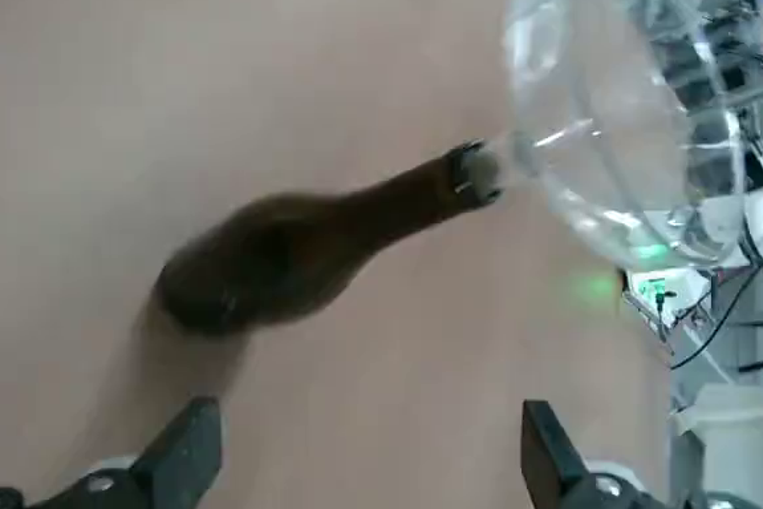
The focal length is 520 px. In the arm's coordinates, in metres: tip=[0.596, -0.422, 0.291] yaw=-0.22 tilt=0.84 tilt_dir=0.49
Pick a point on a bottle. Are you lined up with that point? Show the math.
Bottle: pixel (274, 263)
Going straight down, the gripper lands at: (129, 428)
Offset right in the image ≈ 0.026 m
Offset up in the image ≈ 0.089 m
Image right, in the arm's axes = (cos(yaw), sin(yaw)) = (cos(-0.22), sin(-0.22)) = (0.976, -0.218)
Image up, in the arm's axes = (-sin(yaw), cos(yaw)) = (0.218, 0.976)
Move = offset right · image right + offset up · image up = 0.026 · (0.976, -0.218) + 0.089 · (0.218, 0.976) = (0.045, 0.081) m
Target = tip + move = (0.596, -0.422) + (0.045, 0.081) = (0.641, -0.341) m
Distance to move = √(0.045² + 0.081²) = 0.093 m
Lined up (within 0.02 m)? 0.093 ≥ 0.02, so no
